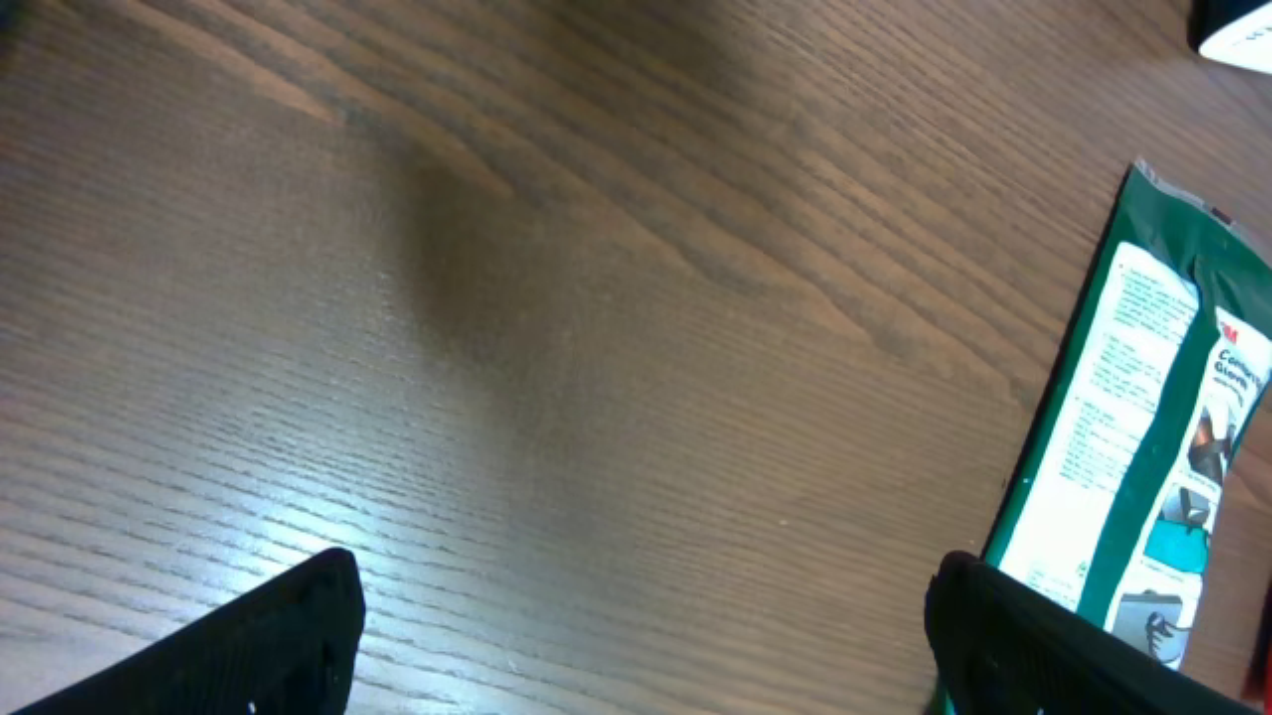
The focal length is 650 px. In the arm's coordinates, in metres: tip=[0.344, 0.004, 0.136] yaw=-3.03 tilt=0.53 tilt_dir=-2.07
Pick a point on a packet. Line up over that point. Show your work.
Packet: pixel (1159, 374)
Where the gripper would land: (511, 436)
Gap right in the picture ≈ 0.312 m
Gap up in the picture ≈ 0.021 m
Picture right, in the arm's axes = (cos(yaw), sin(yaw)) = (cos(-3.03), sin(-3.03)) = (-0.994, -0.111)
Picture up, in the arm's axes = (-sin(yaw), cos(yaw)) = (0.111, -0.994)
Move = gap right × picture right + gap up × picture up = 0.312 × (-0.994, -0.111) + 0.021 × (0.111, -0.994) = (-0.308, -0.056) m
Target = tip + move = (0.344, 0.004) + (-0.308, -0.056) = (0.036, -0.052) m
Length of the move = √((-0.308)² + (-0.056)²) = 0.313 m
Lined up already (within 0.02 m)? 0.313 ≥ 0.02, so no
